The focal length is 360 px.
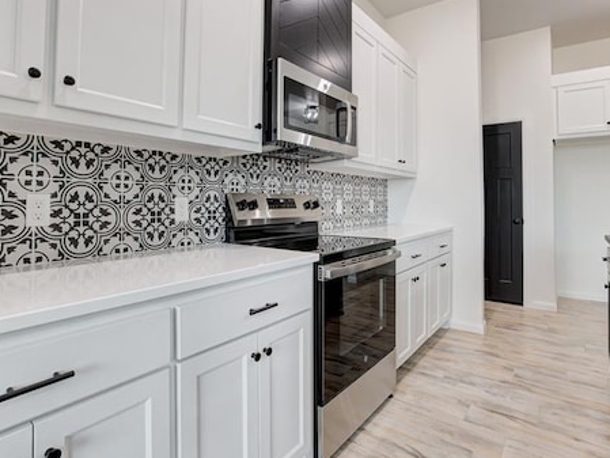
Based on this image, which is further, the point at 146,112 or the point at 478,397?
the point at 478,397

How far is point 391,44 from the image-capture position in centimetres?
295

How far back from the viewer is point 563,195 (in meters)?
4.35

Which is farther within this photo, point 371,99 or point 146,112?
point 371,99

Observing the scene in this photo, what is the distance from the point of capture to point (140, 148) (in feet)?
5.04

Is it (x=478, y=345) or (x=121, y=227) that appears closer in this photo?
(x=121, y=227)

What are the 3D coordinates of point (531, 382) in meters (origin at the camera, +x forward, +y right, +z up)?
(2.35, 1.44, -0.97)

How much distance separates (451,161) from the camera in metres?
3.31

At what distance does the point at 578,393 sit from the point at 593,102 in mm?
3009

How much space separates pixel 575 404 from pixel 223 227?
2.20m

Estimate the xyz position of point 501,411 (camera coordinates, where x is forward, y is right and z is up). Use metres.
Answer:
(2.02, 1.07, -0.98)

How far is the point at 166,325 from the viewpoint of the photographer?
39.3 inches

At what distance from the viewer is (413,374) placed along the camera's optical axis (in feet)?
8.05

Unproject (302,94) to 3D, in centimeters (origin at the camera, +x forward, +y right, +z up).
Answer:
(179, -1, 68)

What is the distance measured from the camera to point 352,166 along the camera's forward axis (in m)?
2.56

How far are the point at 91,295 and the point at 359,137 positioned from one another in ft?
6.83

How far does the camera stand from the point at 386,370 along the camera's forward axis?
2.05 metres

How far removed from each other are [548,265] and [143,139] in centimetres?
410

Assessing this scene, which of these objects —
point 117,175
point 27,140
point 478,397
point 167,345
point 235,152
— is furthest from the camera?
point 478,397

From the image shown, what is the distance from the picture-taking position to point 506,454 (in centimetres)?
169

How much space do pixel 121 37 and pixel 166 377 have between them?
1064mm

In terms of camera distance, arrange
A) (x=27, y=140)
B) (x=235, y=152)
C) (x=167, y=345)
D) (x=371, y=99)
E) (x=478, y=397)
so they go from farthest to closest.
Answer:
(x=371, y=99) > (x=478, y=397) > (x=235, y=152) > (x=27, y=140) > (x=167, y=345)

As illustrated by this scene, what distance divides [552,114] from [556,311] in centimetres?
206
